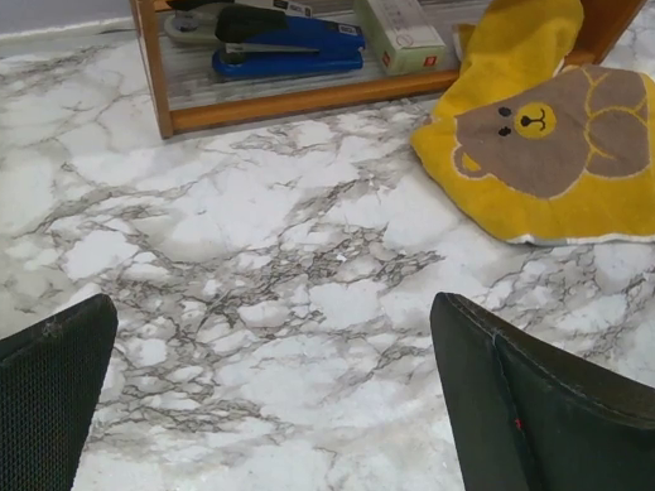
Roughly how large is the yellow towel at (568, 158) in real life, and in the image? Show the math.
True size ≈ 25.1 cm
Edges: (467, 44), (639, 239)
Apparent size = sqrt((639 - 467)^2 + (239 - 44)^2) = 260 px
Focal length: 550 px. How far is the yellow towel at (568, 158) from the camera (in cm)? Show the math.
Depth = focal length * true size / apparent size = 550 * 25.1 / 260 = 53.1 cm
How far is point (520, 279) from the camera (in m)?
0.476
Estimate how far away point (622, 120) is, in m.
0.518
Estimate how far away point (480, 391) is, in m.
0.113
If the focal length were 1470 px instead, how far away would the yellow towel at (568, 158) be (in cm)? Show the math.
Depth = focal length * true size / apparent size = 1470 * 25.1 / 260 = 141.9 cm
